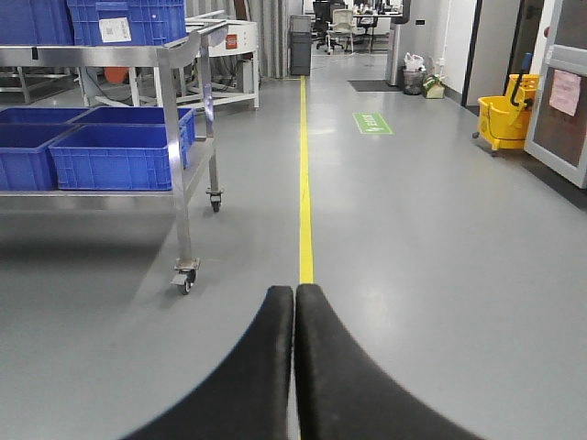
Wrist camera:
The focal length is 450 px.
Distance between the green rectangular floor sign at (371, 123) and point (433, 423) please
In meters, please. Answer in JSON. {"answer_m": 4.27}
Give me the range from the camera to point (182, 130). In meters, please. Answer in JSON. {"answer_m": 1.89}
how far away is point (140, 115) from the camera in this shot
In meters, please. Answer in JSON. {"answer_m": 2.17}
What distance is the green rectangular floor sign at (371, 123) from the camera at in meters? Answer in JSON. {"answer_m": 4.20}
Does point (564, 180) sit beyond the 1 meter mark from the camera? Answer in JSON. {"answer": true}
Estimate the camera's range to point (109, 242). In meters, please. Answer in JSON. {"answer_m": 2.12}
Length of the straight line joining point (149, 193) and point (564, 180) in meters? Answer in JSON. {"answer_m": 2.57}
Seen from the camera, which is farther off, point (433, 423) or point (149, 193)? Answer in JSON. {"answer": "point (149, 193)"}
